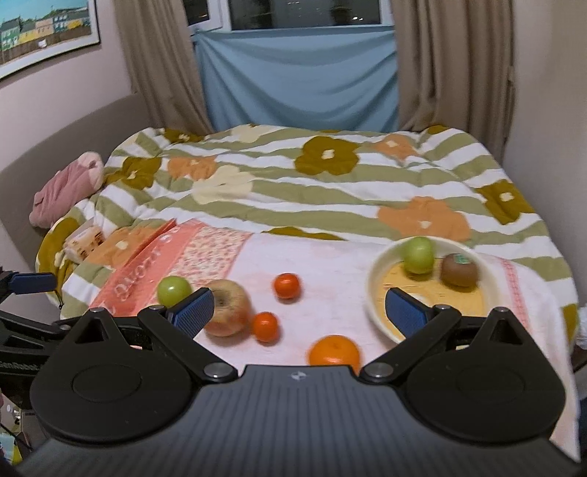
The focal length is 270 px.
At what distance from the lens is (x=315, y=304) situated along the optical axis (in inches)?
14.11

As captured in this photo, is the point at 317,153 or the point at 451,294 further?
the point at 317,153

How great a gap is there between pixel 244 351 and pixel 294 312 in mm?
84

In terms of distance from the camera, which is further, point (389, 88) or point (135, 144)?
point (389, 88)

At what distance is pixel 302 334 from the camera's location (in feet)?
1.063

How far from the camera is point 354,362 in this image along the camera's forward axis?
0.249m

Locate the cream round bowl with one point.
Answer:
(378, 293)

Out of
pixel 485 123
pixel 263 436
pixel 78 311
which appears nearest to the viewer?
pixel 263 436

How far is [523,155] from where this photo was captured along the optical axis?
37.08 inches

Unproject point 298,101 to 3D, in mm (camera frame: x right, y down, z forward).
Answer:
(10, -723, 1459)

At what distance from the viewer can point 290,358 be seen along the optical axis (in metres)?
0.299

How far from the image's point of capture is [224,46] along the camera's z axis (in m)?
1.302

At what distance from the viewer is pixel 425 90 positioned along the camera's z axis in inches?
39.93

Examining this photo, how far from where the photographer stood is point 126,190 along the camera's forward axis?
929 mm

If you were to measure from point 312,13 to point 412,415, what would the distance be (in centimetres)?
163.4

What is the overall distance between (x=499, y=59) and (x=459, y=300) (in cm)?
131.9

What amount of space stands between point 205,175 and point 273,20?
3.240ft

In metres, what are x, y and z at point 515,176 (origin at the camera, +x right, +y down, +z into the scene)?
(1.108, -0.261, 1.042)

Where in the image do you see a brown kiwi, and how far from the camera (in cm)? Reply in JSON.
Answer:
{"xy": [459, 269], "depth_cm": 32.3}

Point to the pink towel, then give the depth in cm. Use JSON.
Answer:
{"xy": [338, 293], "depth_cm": 36.9}
